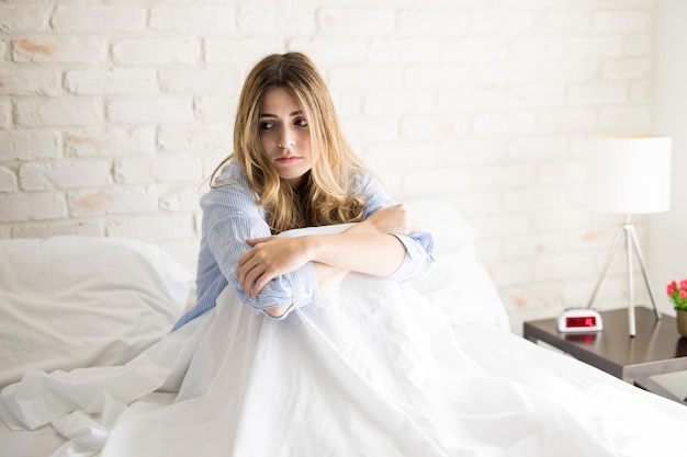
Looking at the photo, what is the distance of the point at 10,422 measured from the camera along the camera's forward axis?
5.04 ft

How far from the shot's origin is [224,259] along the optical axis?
151 cm

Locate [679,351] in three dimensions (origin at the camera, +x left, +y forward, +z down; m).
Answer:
(-1.05, 2.15, 0.38)

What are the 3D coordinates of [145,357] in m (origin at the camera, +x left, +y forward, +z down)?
(0.48, 1.68, 0.31)

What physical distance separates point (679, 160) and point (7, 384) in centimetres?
240

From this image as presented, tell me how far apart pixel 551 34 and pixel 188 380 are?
1.88 meters

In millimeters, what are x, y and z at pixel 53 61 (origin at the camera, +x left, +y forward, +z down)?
(858, 2043, -493)

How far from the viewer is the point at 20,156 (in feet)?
6.73

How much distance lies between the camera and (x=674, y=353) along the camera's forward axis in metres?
2.13

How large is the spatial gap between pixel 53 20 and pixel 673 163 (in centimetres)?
225

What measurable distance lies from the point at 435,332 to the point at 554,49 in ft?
4.93

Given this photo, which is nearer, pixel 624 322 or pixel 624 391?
pixel 624 391

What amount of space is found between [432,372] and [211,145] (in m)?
1.16

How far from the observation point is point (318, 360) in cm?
136

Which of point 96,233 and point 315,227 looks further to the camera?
point 96,233

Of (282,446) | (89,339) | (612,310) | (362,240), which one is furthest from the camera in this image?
(612,310)

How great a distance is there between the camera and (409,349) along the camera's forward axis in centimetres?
142

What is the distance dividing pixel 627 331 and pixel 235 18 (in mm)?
1663

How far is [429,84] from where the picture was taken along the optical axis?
2469 mm

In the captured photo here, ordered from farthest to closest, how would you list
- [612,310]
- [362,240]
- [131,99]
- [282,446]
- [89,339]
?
[612,310] → [131,99] → [89,339] → [362,240] → [282,446]

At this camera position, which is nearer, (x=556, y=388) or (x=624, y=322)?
(x=556, y=388)

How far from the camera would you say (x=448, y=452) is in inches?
47.3

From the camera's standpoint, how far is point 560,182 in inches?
107
